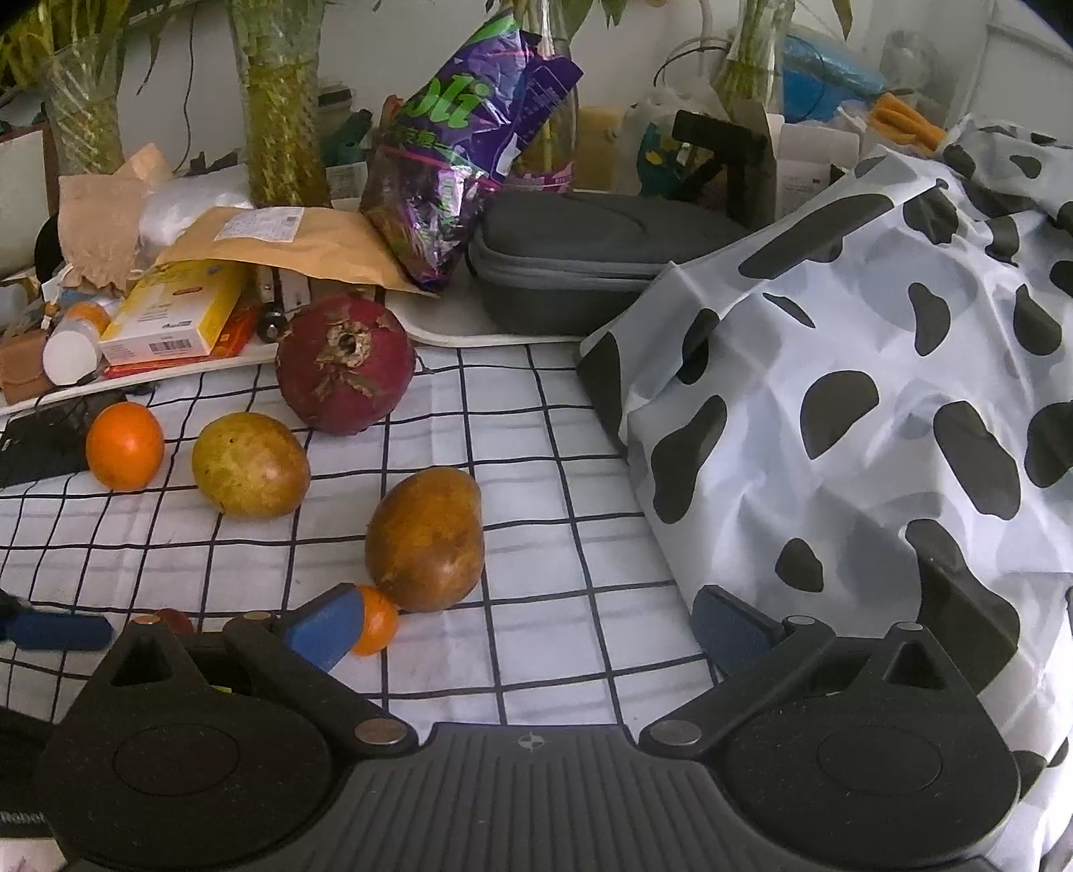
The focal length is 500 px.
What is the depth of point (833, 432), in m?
0.210
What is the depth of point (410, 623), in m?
0.205
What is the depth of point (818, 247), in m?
0.221
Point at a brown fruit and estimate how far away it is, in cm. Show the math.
Pixel: (426, 540)
Edges: (365, 545), (483, 535)
Size in the image = sqrt((483 - 365)^2 + (545 - 535)^2) = 118 px
Real size ≈ 4.9 cm
Depth = focal length * real size / size in the image = 500 * 4.9 / 118 = 20.8 cm
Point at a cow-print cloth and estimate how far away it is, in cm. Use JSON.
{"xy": [872, 403], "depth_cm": 20.5}
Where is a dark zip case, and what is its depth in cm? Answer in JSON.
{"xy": [591, 249], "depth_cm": 27.6}
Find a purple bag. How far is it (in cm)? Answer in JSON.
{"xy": [463, 168], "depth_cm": 30.2}
